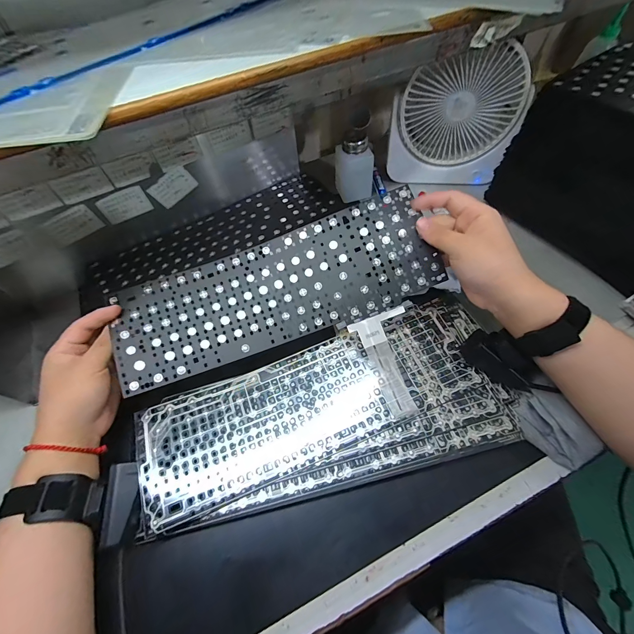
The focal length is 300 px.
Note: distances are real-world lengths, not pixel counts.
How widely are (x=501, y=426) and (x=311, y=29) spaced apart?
0.426 metres

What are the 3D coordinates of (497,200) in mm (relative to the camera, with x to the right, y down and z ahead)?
(286, -185, 479)

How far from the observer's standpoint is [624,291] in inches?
15.48

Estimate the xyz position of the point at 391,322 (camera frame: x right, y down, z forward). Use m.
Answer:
(0.092, 0.006, 0.373)

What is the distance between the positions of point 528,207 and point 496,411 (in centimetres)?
31.7

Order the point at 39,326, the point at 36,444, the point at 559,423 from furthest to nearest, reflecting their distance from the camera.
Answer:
the point at 39,326, the point at 559,423, the point at 36,444

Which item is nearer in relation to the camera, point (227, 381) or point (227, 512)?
point (227, 512)

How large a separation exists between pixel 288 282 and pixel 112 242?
31.6 centimetres

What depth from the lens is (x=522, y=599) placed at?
0.381m

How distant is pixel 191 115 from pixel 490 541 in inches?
25.02

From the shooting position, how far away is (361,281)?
13.37 inches

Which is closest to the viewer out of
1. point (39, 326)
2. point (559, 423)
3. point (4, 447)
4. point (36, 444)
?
point (36, 444)

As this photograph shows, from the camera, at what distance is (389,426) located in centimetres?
31.5

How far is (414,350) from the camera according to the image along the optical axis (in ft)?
1.163

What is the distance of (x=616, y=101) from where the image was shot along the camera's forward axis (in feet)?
1.084

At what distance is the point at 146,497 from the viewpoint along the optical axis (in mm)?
287

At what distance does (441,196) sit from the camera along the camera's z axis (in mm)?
314

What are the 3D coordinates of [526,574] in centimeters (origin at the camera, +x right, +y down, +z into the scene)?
(28.8, 35.5, 41.6)

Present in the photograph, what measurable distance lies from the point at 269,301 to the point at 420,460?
0.754ft

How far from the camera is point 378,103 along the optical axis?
63.6cm

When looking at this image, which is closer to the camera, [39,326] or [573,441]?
[573,441]

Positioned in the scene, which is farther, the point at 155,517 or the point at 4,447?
the point at 4,447

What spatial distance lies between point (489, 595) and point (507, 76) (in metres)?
0.680
